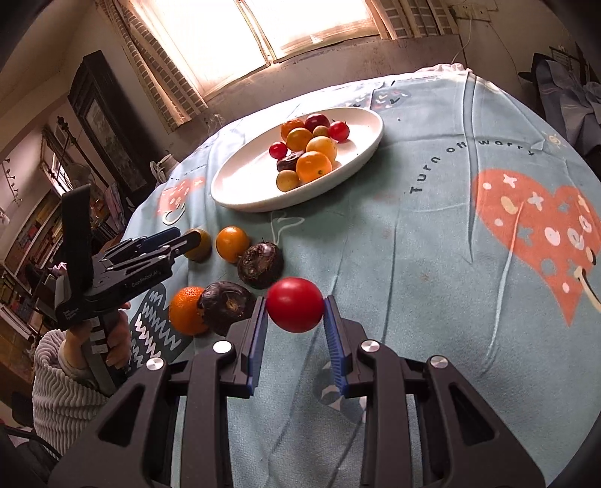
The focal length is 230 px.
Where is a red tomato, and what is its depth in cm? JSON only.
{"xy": [295, 304], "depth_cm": 10.7}
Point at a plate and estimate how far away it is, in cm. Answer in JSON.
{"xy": [240, 195], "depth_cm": 31.1}
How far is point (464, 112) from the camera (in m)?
0.215
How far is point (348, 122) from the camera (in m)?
0.318
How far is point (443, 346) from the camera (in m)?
0.099
